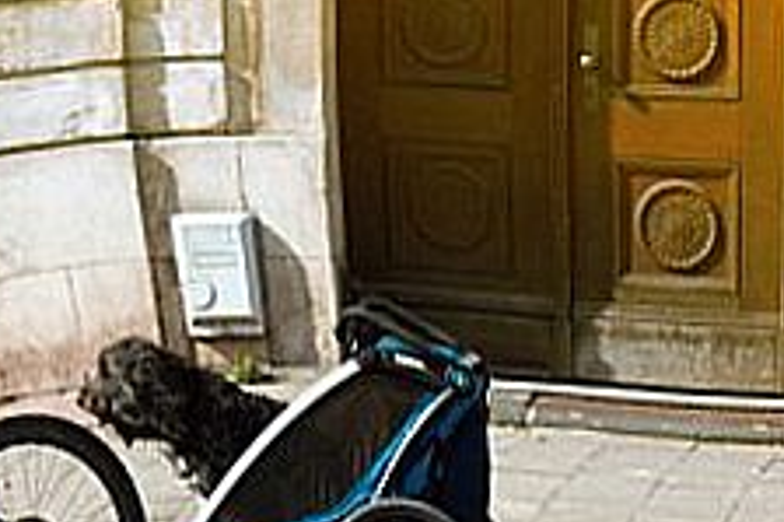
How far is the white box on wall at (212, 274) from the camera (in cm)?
1792.2
